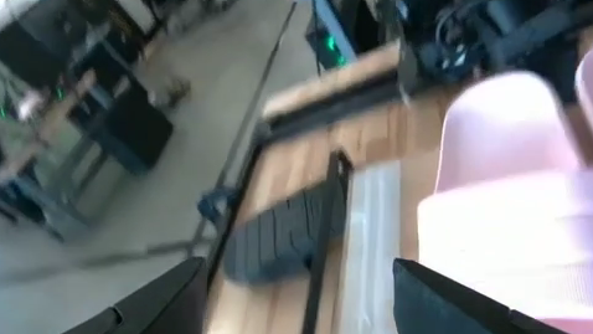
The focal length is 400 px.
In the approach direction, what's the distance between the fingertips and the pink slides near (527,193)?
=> 0.089 meters
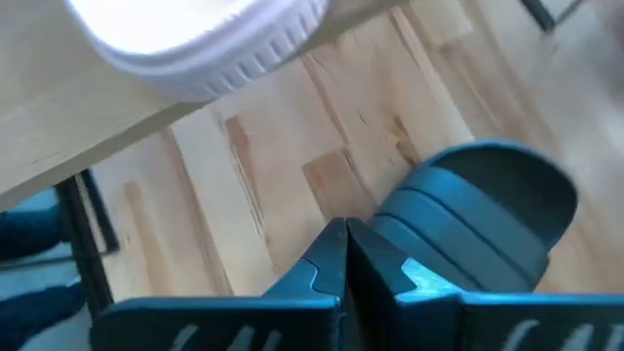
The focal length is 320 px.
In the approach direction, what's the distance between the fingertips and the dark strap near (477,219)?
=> 0.065 meters
